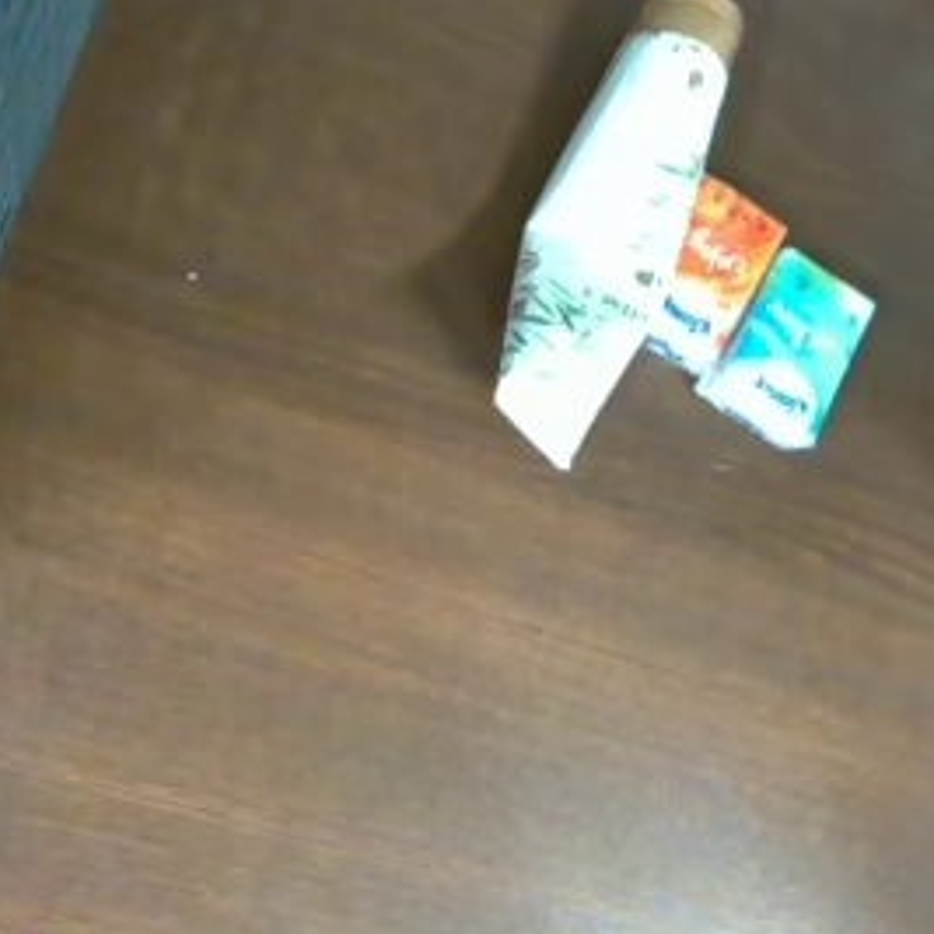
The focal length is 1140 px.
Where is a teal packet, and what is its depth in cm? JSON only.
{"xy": [774, 379], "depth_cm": 48.8}
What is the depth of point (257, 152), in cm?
48.4
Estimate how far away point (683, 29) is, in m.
0.48
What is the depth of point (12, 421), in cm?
44.8
